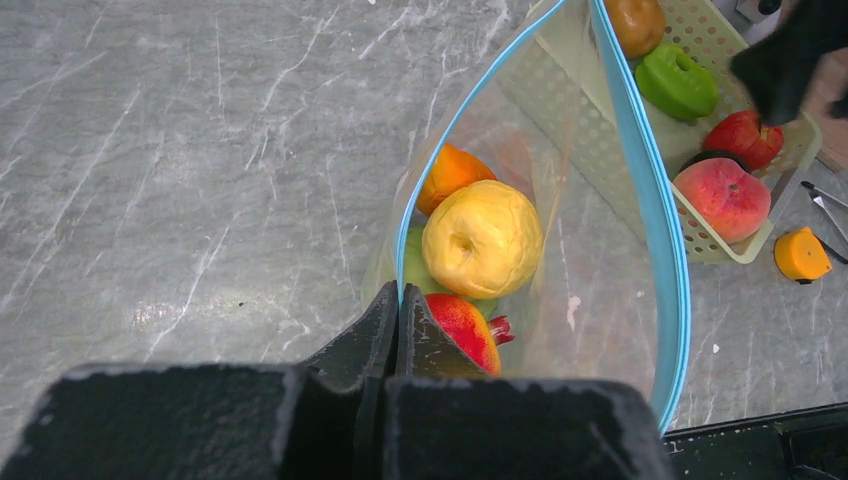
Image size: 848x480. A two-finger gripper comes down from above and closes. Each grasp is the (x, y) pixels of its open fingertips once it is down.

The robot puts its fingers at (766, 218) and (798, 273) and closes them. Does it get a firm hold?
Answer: No

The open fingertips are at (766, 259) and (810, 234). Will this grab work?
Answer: Yes

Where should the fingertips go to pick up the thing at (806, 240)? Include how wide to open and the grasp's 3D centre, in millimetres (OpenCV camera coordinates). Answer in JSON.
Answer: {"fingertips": [[781, 225], [809, 287]], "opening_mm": 78, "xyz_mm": [443, 16, 507]}

